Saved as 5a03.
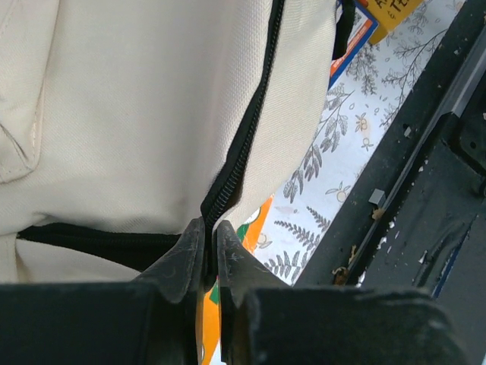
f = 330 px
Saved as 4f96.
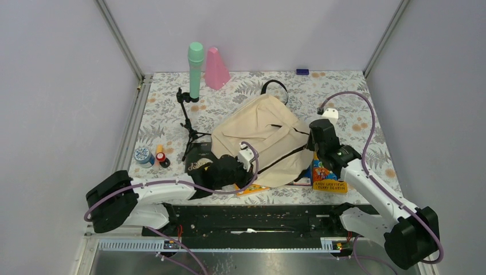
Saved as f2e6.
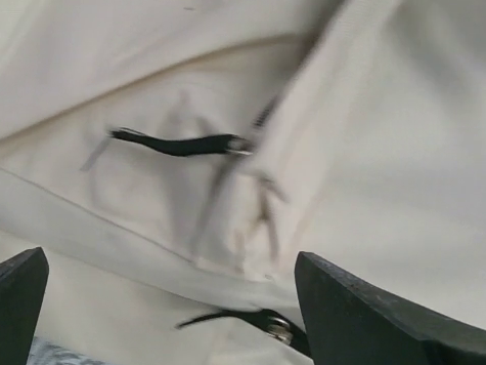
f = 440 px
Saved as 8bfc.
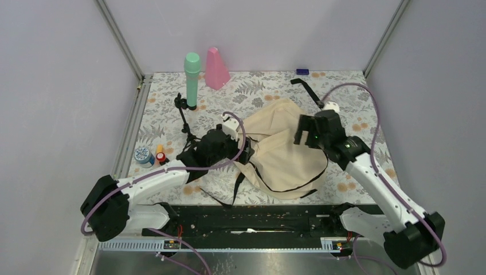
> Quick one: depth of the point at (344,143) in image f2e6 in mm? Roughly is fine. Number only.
220
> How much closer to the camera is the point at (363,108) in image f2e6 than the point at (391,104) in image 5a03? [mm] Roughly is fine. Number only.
58
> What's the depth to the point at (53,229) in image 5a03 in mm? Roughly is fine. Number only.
165
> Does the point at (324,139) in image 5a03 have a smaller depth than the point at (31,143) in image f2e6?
no
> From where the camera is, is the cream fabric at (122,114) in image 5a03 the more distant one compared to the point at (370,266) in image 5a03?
no
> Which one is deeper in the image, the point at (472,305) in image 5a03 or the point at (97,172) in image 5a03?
point at (472,305) in image 5a03
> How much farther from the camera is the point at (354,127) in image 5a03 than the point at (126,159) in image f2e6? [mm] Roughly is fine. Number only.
72
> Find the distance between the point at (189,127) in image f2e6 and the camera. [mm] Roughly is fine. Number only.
199
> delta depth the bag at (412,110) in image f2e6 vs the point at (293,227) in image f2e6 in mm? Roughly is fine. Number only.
48
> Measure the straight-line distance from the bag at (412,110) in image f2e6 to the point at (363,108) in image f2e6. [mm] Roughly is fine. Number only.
28
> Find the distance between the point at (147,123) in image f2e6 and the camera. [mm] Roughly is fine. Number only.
200
